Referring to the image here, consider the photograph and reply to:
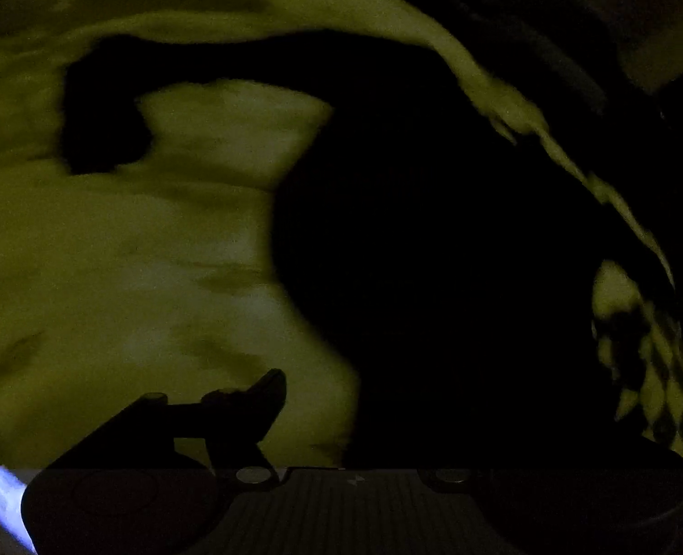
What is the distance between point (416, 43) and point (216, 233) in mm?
333

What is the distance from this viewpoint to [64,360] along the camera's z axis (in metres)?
0.152

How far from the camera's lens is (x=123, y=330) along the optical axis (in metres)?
0.173

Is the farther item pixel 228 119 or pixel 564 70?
pixel 564 70

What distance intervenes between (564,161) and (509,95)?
0.125m

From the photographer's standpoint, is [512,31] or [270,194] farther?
[512,31]

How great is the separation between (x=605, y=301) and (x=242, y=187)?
0.439 meters

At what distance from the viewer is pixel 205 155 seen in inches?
9.71

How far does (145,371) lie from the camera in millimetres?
168

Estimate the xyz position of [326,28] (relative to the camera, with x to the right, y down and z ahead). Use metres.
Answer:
(-0.017, -0.274, 0.300)

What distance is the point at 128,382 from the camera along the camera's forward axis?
0.531ft

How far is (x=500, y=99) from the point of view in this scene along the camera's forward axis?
40.3cm

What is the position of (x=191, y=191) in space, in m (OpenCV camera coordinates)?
(-0.113, -0.066, 0.235)

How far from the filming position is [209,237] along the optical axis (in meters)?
0.220

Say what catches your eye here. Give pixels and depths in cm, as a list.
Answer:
- pale bedding (113, 281): 18.3 cm
- dark garment (431, 258): 27.3 cm

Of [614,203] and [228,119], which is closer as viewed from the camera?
[228,119]

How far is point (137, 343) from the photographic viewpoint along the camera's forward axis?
0.173 metres

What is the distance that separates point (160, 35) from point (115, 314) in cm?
28.4
